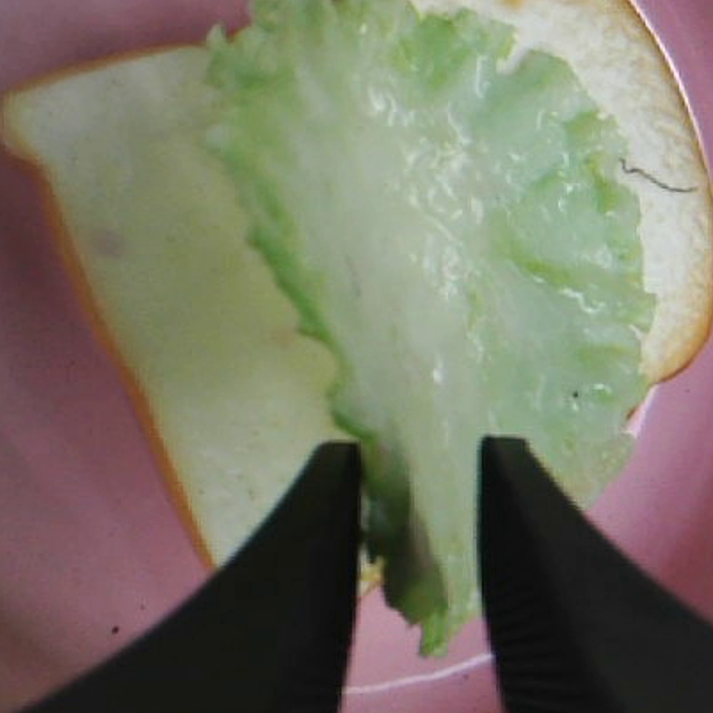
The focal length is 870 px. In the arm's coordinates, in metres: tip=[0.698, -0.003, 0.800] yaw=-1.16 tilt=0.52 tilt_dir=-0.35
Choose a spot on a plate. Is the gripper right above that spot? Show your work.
Plate: pixel (18, 537)
Going straight down, the gripper lands at: (415, 502)
Gap right in the image: about -0.051 m
Gap up in the image: about -0.015 m
Image right, in the arm's axes = (cos(yaw), sin(yaw)) = (cos(-1.16), sin(-1.16)) = (0.399, -0.917)
Image up, in the arm's axes = (-sin(yaw), cos(yaw)) = (0.917, 0.399)
Move = gap right * image right + gap up * image up = -0.051 * (0.399, -0.917) + (-0.015) * (0.917, 0.399) = (-0.034, 0.041) m
Goal = tip + move = (0.698, -0.003) + (-0.034, 0.041) = (0.664, 0.038) m
Distance to move = sqrt((-0.034)^2 + 0.041^2) = 0.053 m
Lined up (within 0.02 m)? 0.053 >= 0.02, so no
